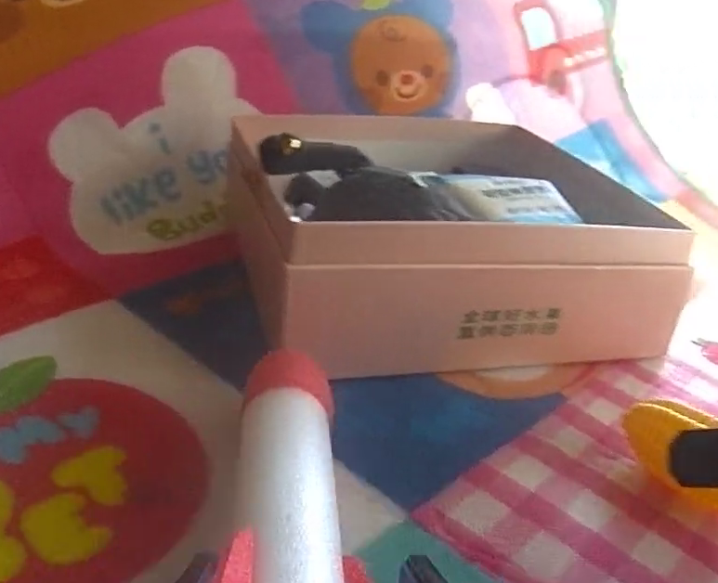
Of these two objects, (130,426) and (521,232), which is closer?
(130,426)

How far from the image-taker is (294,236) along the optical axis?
250mm

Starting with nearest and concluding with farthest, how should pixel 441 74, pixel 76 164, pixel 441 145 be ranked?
pixel 76 164 → pixel 441 145 → pixel 441 74

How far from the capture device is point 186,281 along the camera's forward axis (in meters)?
0.36

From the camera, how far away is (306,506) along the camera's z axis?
150 millimetres

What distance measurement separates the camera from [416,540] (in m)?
0.21

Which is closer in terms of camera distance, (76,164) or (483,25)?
(76,164)

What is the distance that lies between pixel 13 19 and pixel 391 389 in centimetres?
35.8

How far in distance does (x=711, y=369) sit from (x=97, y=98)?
15.52 inches

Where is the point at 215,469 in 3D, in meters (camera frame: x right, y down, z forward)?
(-0.049, 0.060, 0.228)

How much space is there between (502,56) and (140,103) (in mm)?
289

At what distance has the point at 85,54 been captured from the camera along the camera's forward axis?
1.368ft

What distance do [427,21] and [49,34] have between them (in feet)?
0.90

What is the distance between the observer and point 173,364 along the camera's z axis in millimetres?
284

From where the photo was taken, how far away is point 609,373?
0.31 meters

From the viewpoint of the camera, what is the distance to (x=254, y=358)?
293mm

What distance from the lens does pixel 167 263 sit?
0.38 metres

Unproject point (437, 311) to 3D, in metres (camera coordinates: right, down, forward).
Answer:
(0.031, 0.008, 0.277)

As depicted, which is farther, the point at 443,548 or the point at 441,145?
the point at 441,145

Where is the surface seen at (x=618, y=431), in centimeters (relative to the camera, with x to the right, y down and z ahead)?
(10.7, 5.4, 26.8)

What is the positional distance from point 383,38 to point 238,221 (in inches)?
7.94

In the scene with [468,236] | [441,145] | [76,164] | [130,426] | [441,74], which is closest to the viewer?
[130,426]

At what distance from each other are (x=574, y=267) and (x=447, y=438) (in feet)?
0.30
